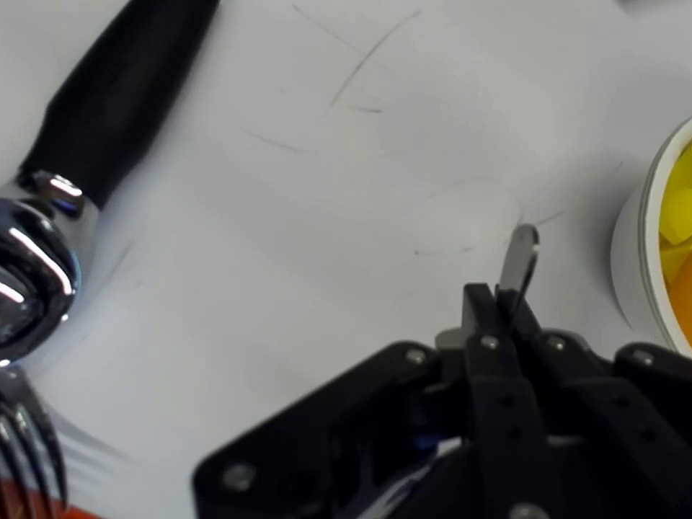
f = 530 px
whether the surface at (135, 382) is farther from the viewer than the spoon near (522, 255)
yes
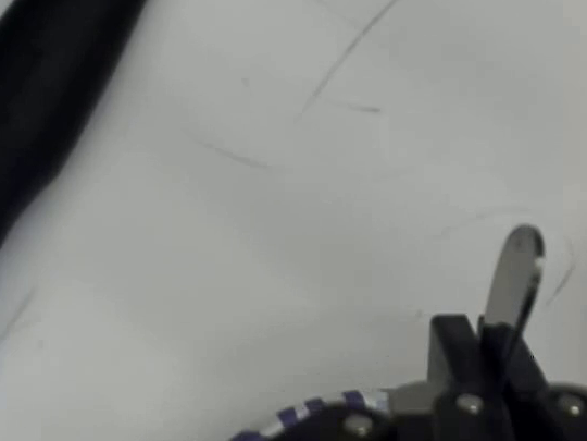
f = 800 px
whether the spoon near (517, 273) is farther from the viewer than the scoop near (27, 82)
no
